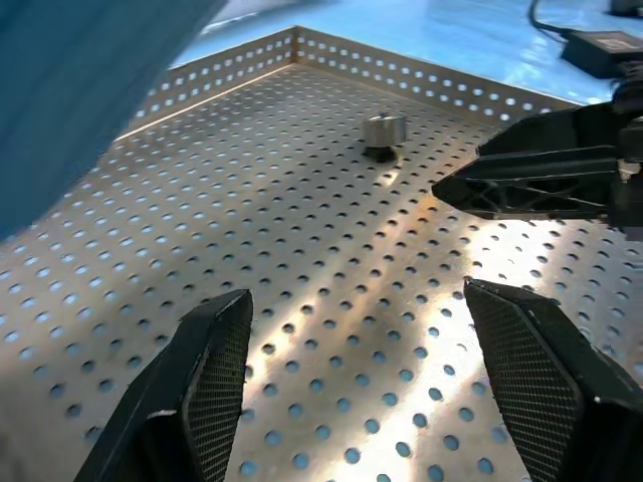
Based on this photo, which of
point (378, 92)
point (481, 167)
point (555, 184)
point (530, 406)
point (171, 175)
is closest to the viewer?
point (530, 406)

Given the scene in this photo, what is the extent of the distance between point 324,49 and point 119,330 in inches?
13.95

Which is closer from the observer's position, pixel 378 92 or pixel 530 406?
pixel 530 406

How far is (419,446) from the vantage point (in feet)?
0.530

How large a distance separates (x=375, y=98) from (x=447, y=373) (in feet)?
0.973

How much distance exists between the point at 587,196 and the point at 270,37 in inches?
14.82

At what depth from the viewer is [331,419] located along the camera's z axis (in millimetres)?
168

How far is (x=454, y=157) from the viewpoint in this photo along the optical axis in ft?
1.066

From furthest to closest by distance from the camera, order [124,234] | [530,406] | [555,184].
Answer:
[124,234] > [555,184] > [530,406]

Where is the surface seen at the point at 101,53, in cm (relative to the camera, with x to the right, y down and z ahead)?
(-5.5, -4.8, 9.7)

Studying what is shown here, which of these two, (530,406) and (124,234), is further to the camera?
(124,234)

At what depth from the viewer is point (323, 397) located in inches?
6.88

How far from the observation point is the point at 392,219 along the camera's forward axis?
0.866ft

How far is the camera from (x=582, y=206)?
151 millimetres

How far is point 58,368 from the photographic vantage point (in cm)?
18.1

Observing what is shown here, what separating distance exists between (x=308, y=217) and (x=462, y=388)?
14.0 centimetres

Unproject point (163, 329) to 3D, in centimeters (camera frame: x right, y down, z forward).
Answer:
(-8.0, 4.3, 19.8)

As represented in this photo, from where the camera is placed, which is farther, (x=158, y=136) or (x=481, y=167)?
(x=158, y=136)

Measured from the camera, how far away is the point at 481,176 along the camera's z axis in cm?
17.1

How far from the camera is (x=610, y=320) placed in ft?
0.687

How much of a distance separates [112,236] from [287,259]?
113mm

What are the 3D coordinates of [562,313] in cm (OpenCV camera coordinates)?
(4.7, 1.4, 7.7)

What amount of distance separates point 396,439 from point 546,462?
0.341ft
